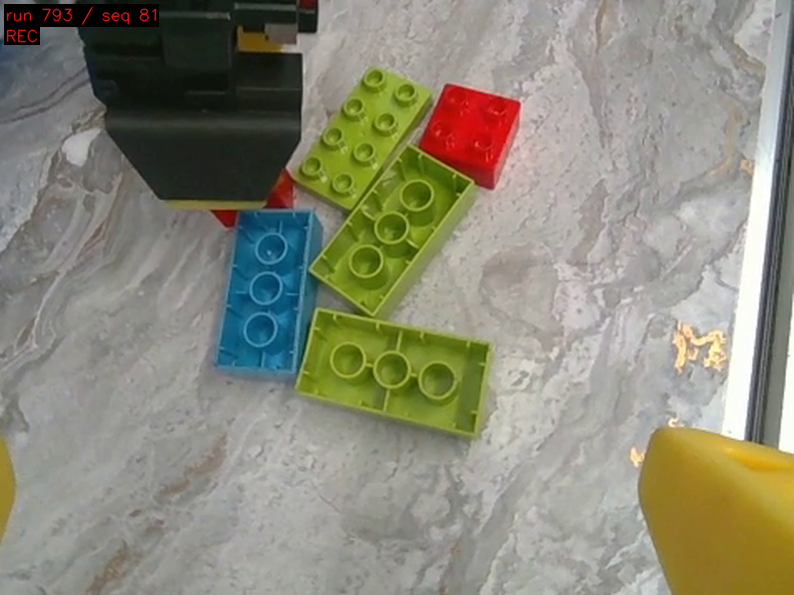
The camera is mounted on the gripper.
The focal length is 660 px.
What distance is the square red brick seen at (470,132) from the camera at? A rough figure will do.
Its depth is about 26 cm.
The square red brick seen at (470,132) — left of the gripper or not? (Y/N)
N
